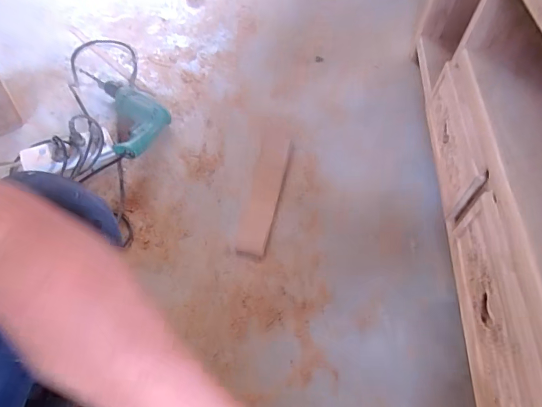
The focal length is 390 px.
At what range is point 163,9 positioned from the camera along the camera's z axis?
1492 millimetres

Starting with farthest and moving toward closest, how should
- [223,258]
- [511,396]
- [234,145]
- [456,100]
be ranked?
[234,145], [456,100], [223,258], [511,396]

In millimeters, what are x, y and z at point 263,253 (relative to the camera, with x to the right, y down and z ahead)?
(-16, 99, 785)

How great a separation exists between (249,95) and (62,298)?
3.287 feet

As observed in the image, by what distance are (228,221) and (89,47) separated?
83.3cm

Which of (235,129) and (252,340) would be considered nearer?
(252,340)

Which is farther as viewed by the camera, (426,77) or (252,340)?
(426,77)

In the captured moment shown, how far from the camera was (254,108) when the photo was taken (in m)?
1.107

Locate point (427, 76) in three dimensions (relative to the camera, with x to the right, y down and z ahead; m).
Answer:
(0.517, -0.421, 1.285)

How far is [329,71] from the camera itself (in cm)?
127.4

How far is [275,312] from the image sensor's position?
71.4 centimetres

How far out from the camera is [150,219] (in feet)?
2.709

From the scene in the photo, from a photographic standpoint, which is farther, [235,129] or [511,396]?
[235,129]

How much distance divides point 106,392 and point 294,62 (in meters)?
1.153

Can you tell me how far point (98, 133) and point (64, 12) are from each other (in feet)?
2.530

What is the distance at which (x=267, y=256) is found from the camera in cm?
77.9

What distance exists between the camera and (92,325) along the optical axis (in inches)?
9.62

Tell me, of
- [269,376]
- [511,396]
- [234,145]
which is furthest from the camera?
[234,145]

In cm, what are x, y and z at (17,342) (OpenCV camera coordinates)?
(-16.5, 9.0, 25.4)

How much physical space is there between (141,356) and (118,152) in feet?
2.388

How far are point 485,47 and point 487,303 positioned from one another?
579mm

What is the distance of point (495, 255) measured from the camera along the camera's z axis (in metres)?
0.600

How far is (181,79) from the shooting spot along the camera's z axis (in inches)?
45.88
